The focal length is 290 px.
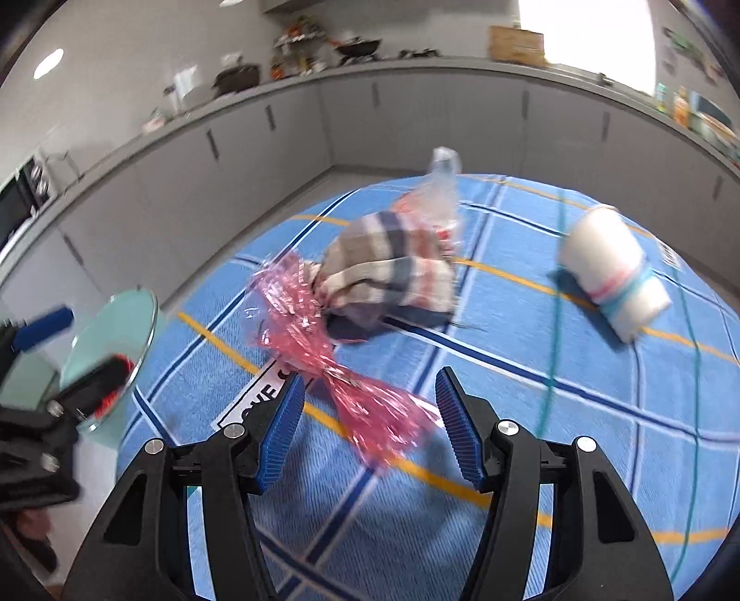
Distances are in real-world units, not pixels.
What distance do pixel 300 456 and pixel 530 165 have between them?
63.35 inches

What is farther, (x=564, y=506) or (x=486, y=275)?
(x=486, y=275)

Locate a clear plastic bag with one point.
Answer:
(440, 194)

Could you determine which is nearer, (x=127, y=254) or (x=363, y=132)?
(x=127, y=254)

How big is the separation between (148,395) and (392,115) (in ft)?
5.609

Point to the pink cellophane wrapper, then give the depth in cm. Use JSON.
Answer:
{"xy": [366, 407], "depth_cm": 13.2}

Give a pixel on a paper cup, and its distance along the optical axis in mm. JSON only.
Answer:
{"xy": [611, 272], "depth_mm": 142}

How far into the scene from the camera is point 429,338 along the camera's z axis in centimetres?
17.6

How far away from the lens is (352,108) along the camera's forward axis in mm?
1451

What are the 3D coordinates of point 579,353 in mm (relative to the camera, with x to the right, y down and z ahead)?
(141, 33, 149)

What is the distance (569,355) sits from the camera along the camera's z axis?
0.149 m

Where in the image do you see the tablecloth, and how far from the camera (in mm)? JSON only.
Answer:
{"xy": [594, 393], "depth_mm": 128}

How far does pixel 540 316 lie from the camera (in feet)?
0.569

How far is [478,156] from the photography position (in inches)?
52.12

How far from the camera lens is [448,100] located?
116.3 centimetres

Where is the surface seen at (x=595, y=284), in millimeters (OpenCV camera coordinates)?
(167, -14, 159)

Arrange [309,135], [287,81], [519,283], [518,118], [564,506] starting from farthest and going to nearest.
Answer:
1. [309,135]
2. [287,81]
3. [518,118]
4. [519,283]
5. [564,506]

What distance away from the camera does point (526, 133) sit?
1079mm

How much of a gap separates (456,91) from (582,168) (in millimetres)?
755

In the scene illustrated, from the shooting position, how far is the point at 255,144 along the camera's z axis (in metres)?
1.246

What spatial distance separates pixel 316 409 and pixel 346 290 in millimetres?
70

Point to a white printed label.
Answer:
(259, 402)
